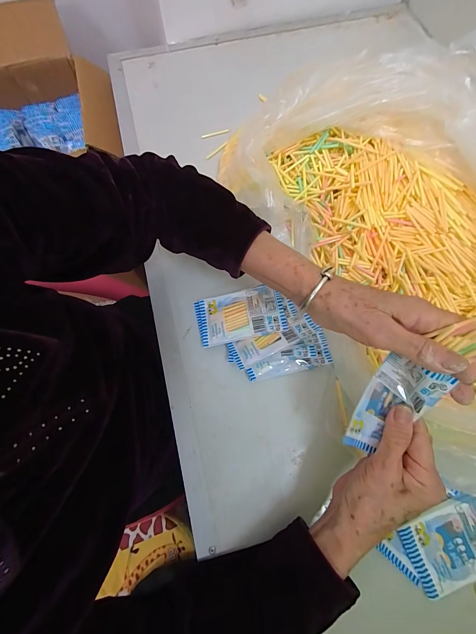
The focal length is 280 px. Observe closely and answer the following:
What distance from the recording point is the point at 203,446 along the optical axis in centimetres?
33.2

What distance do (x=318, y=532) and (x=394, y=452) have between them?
99 millimetres

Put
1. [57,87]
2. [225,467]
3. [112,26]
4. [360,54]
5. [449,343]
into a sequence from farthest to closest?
[112,26] → [57,87] → [360,54] → [225,467] → [449,343]

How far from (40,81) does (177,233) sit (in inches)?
22.94

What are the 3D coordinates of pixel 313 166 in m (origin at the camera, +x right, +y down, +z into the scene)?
(0.111, -0.224, 0.420)

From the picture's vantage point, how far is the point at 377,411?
25.8 cm

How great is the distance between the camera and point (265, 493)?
31.6cm

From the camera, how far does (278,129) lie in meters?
0.40

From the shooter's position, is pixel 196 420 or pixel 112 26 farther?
pixel 112 26

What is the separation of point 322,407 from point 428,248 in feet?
0.81

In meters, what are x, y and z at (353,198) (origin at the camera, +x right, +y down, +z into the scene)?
(0.157, -0.162, 0.388)

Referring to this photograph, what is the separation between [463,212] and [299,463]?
1.239 ft

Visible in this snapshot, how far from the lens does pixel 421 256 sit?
364 millimetres

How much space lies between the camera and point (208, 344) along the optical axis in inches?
13.74

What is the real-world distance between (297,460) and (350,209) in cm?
33.2

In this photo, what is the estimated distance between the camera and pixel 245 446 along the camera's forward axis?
331 mm

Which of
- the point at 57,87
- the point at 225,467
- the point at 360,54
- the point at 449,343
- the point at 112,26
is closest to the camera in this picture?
the point at 449,343

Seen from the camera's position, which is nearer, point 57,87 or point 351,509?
point 351,509

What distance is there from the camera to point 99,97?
2.011 ft

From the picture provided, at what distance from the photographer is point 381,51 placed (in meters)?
0.37

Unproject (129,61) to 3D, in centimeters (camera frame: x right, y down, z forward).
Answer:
(-20.7, -48.7, 53.9)

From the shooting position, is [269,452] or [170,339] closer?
[269,452]

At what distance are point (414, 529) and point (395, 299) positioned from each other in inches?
10.05
